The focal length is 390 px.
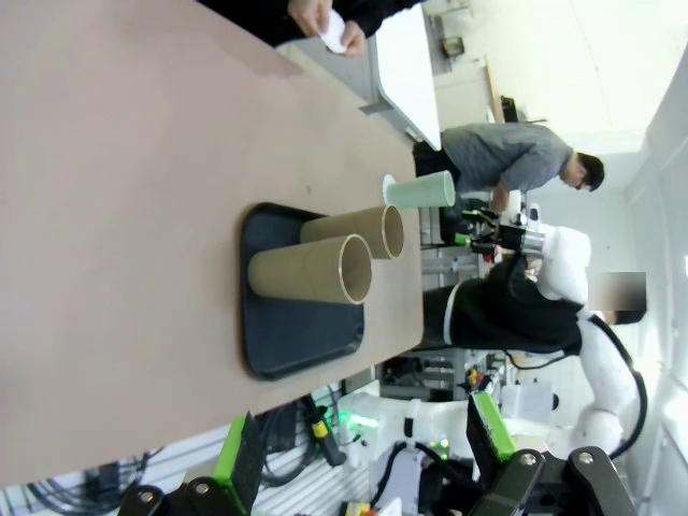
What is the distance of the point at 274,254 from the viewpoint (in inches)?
20.45

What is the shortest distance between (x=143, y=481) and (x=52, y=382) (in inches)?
12.10

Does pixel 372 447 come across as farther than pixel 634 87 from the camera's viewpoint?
No

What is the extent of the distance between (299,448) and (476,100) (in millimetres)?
4204

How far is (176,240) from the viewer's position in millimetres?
430

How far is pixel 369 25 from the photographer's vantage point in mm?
698

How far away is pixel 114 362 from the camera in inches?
13.83

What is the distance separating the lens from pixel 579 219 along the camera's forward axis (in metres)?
4.126

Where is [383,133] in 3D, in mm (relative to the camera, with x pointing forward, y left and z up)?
(947, -101, 328)

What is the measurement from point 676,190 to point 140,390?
353.7cm

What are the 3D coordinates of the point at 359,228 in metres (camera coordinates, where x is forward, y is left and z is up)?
(0.590, -0.025, 0.054)

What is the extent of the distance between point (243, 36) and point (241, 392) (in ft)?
1.734

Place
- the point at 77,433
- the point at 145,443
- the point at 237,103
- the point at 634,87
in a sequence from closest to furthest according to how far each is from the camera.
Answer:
1. the point at 77,433
2. the point at 145,443
3. the point at 237,103
4. the point at 634,87

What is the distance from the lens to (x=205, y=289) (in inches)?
18.39

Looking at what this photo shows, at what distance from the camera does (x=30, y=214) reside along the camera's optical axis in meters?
0.274

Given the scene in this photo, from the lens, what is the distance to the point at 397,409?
3.522 feet

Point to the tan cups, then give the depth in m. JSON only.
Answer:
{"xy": [312, 269], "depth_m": 0.469}

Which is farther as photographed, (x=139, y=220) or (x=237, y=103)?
(x=237, y=103)
